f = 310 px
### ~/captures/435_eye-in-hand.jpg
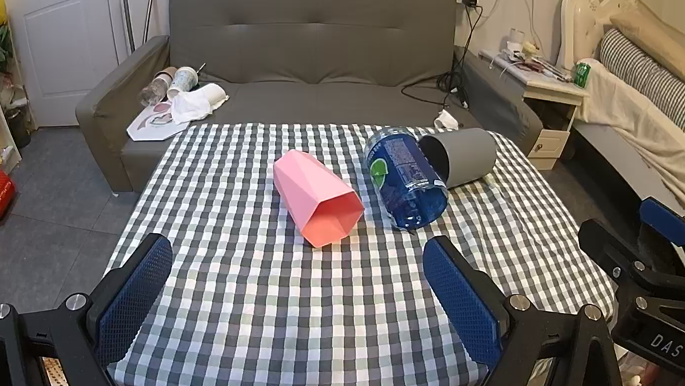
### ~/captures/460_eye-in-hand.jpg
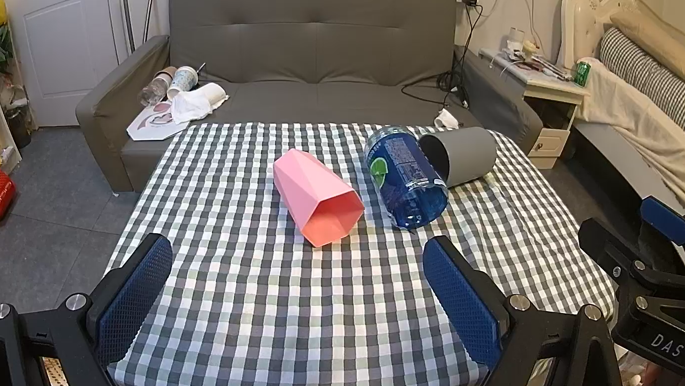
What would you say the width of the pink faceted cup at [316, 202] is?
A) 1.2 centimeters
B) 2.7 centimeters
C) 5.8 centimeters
C) 5.8 centimeters
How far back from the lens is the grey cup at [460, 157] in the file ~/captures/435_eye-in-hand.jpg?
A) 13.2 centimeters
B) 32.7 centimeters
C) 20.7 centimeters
B) 32.7 centimeters
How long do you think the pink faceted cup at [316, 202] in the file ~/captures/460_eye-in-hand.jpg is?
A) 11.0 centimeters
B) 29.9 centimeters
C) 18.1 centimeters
A) 11.0 centimeters
